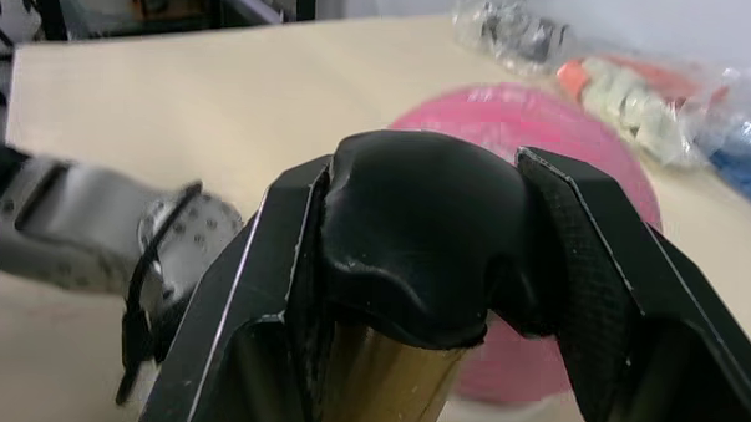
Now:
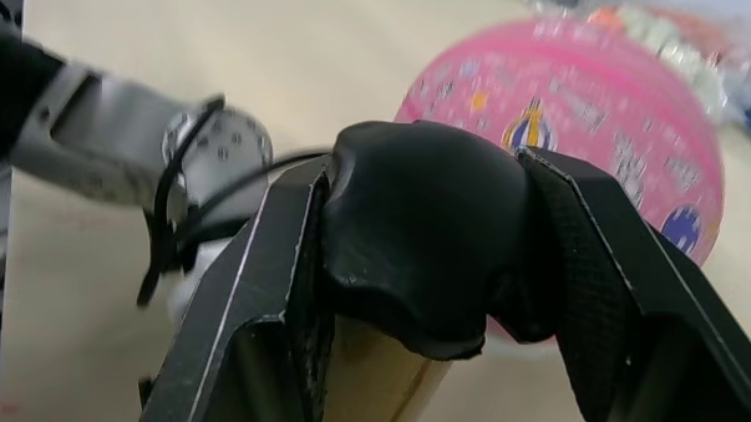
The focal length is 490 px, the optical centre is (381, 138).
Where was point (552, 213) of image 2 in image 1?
on the gripper
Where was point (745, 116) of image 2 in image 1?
[712, 158]
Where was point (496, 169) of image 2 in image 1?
on the gripper
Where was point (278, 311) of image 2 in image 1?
on the gripper
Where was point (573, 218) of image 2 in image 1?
on the gripper
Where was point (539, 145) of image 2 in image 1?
hidden
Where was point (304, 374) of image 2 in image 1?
on the gripper
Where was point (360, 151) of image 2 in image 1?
on the gripper
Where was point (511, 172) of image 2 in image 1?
on the gripper
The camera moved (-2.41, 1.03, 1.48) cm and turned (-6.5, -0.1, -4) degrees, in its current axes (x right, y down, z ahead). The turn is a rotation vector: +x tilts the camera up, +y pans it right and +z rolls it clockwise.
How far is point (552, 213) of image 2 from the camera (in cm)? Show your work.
In image 1: it moves with the camera, so can't triangulate
Estimated depth ~ 7.8 cm
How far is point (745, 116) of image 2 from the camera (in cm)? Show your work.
In image 1: (712, 158)
Lens distortion: small
With the camera's turn undone = (712, 158) rotated by (6.5, 0.1, 4) degrees = (713, 125)
Parallax in x = 713 - 745 = -32 px
Pixels from centre = 713 - 381 = 332 px
Depth = (focal length * move right - pixels from centre * move ahead) / parallax = (490 * (-2.41) - 332 * 1.48) / (-32) = (-1180.9 - 491.36) / (-32) = -1672.26 / (-32) = 52.3 cm
